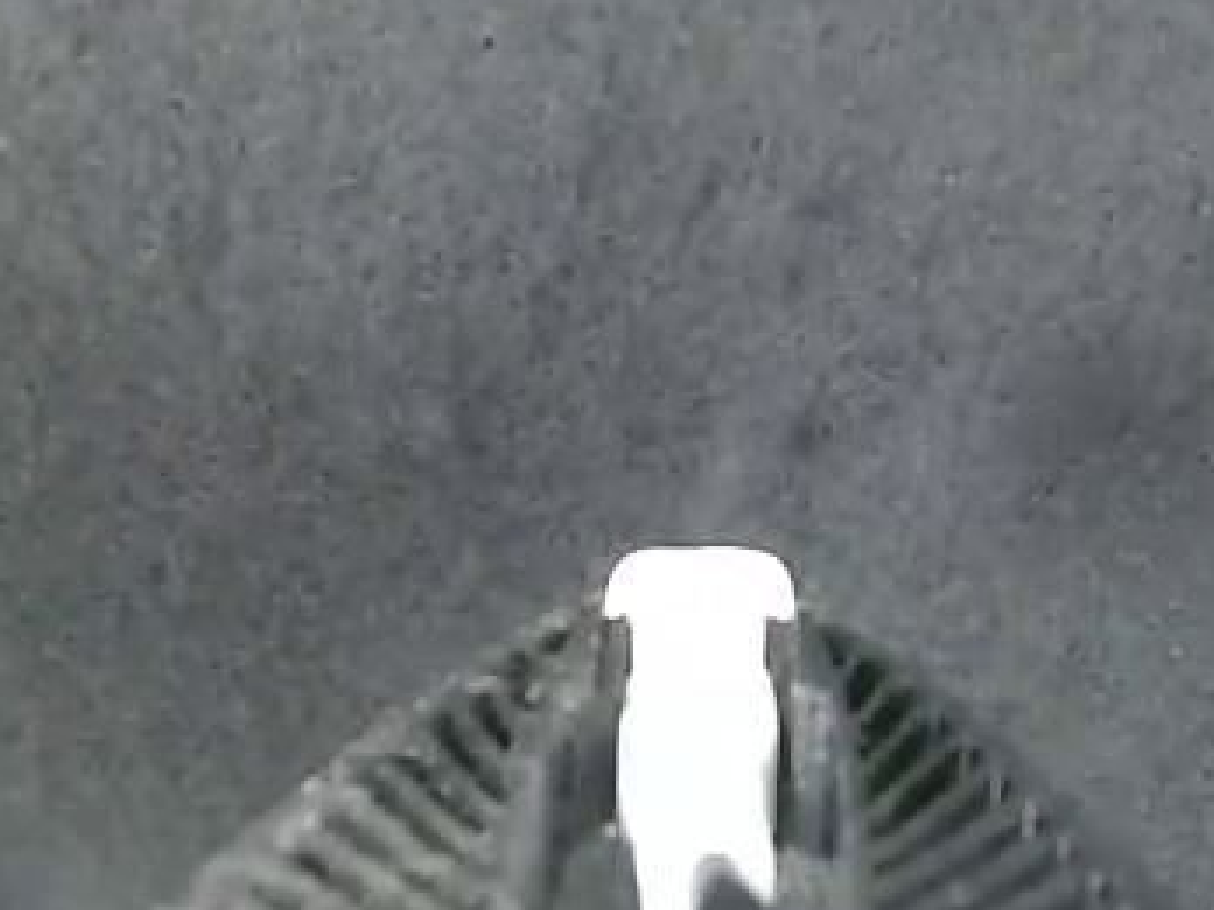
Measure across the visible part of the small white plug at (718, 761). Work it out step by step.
True size ≈ 1.2 cm
Endpoints: (617, 761), (778, 761)
Size in pixels = 778 − 617 = 161 px
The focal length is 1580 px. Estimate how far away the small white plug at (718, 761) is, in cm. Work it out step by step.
Depth = focal length × true size / size in pixels = 1580 × 1.2 / 161 = 11.8 cm
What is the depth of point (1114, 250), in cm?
17.7
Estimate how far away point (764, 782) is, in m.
0.118
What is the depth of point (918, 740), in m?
0.109
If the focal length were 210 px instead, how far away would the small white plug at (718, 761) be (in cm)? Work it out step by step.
Depth = focal length × true size / size in pixels = 210 × 1.2 / 161 = 1.6 cm
